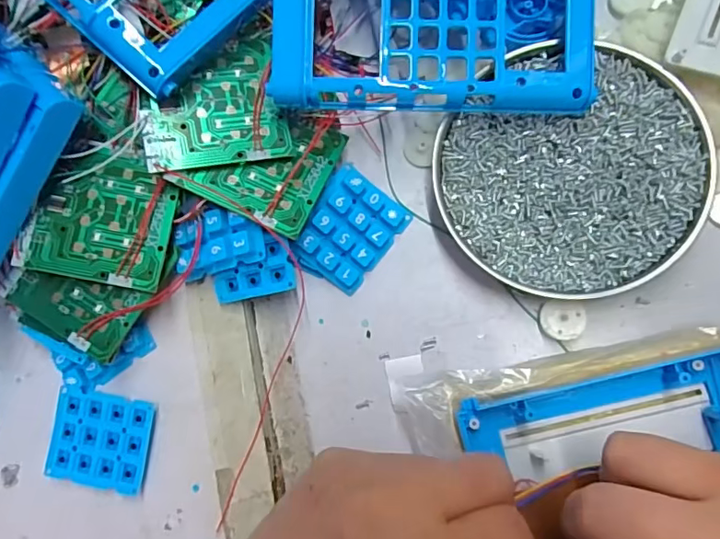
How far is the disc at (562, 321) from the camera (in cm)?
27.5
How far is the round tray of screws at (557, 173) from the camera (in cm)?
27.5
